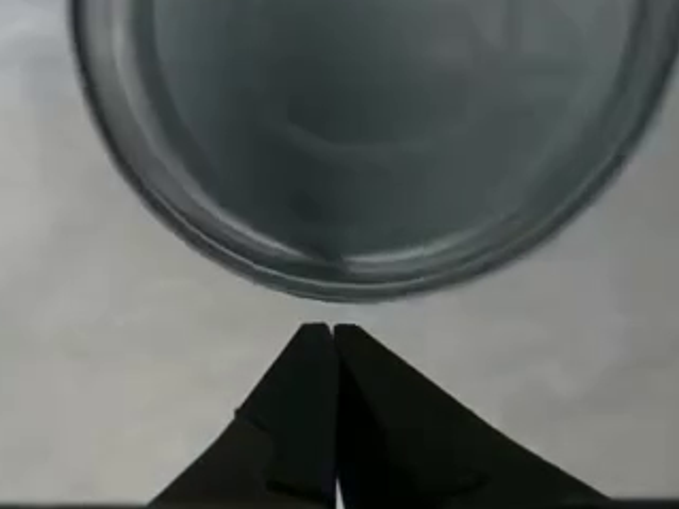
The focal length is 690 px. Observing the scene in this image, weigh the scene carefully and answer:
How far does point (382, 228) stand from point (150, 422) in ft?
0.239

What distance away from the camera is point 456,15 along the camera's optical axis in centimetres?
13.9

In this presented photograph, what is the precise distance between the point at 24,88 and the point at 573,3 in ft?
0.358

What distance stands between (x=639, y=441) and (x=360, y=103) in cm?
11.1

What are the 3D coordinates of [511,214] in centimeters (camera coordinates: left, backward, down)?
(-3.7, -15.5, -0.9)

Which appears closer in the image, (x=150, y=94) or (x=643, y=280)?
(x=150, y=94)

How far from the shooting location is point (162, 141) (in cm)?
13.8

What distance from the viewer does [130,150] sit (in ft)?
0.445

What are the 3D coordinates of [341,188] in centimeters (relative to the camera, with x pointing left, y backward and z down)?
(0.0, -14.9, -1.4)

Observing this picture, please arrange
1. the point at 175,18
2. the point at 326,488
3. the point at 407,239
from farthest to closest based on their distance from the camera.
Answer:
the point at 407,239
the point at 175,18
the point at 326,488

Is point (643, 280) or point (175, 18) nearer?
point (175, 18)

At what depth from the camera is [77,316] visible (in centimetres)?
15.0

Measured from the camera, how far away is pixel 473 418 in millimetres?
74

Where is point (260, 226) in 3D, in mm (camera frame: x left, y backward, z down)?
(18, -150, -6)

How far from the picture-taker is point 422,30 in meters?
0.139

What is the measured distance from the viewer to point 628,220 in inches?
6.09

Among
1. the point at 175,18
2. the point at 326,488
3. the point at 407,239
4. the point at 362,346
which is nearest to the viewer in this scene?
the point at 326,488

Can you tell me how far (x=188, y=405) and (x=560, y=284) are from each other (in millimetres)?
90

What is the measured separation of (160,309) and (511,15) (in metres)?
0.096

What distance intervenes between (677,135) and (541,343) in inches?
2.09

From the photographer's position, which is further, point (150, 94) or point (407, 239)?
point (407, 239)

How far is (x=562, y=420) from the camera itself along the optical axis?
0.577 ft

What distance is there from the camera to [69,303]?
0.148m
